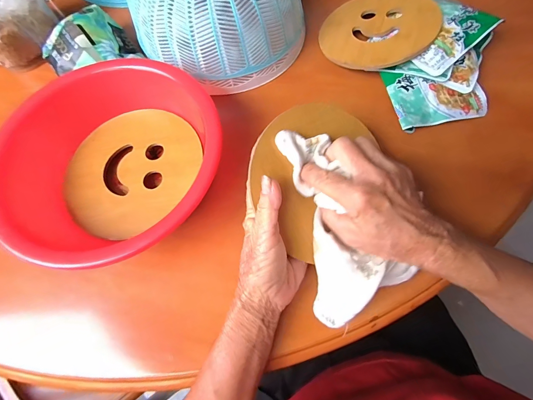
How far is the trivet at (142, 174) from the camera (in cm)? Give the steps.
Edges: (65, 175), (198, 174)
True size ≈ 15.7 cm
Size in pixels = sqrt((198 - 65)^2 + (175 - 174)^2) = 133 px
Focal length ≈ 300 px
Distance from the camera = focal length * true size / size in pixels = 300 * 15.7 / 133 = 35.4 cm
